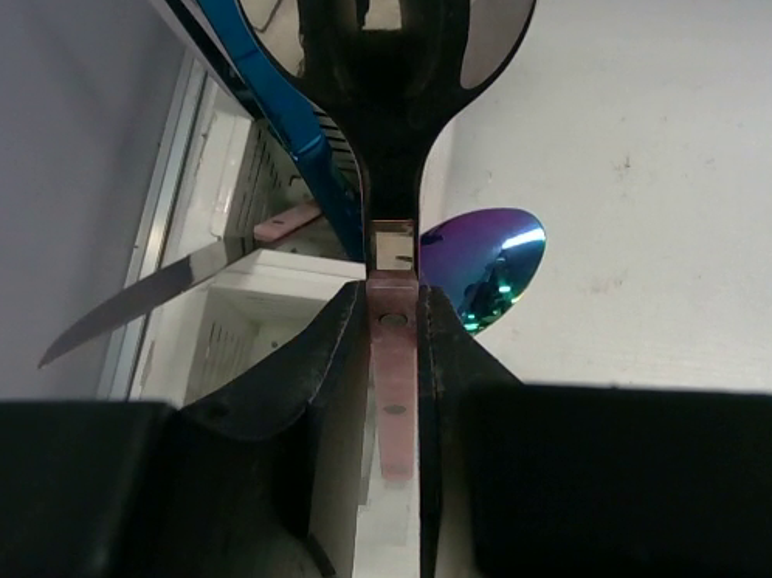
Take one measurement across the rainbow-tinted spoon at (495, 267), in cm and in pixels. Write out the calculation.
Actual span ~ 3.7 cm
Endpoints: (452, 219), (520, 295)
Apparent span = sqrt((520 - 452)**2 + (295 - 219)**2) = 102 px
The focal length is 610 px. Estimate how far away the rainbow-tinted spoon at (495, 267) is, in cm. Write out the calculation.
Distance = focal length * actual span / apparent span = 610 * 3.7 / 102 = 22.1 cm
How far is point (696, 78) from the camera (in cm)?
43.7
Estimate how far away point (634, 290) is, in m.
0.387
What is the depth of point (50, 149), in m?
0.308
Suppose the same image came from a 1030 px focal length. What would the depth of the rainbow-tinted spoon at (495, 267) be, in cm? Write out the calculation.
Distance = focal length * actual span / apparent span = 1030 * 3.7 / 102 = 37.4 cm
